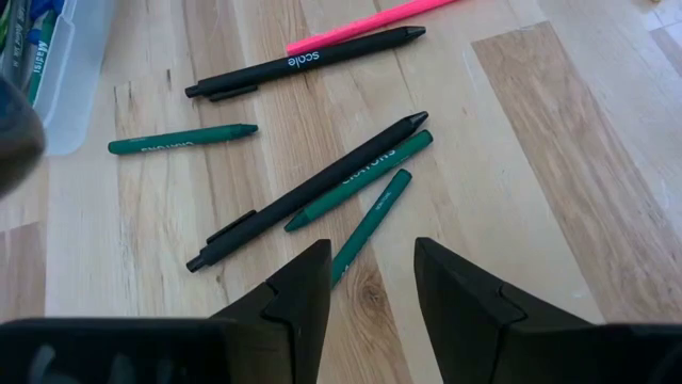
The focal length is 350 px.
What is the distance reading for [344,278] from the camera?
166 millimetres

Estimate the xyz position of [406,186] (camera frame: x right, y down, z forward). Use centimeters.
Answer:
(3.2, -0.5, 17.5)

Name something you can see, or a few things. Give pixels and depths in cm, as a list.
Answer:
- green crayon (368, 226): 16.8 cm

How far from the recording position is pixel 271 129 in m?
0.196

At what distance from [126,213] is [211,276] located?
2.53 inches

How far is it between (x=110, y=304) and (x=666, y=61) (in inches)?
12.51

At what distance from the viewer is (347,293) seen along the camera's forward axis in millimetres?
164

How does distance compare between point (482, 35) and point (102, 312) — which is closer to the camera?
point (102, 312)

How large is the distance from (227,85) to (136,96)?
63 mm

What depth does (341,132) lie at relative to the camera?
0.626ft

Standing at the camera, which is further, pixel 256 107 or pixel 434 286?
pixel 256 107

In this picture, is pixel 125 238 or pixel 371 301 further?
pixel 125 238

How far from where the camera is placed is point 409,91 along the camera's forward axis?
0.194 m

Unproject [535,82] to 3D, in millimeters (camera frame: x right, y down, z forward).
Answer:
(105, -61, 187)

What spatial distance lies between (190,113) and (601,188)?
225mm

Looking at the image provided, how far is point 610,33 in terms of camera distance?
0.191m

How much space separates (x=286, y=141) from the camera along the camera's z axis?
193 millimetres

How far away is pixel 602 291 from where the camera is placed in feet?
0.497
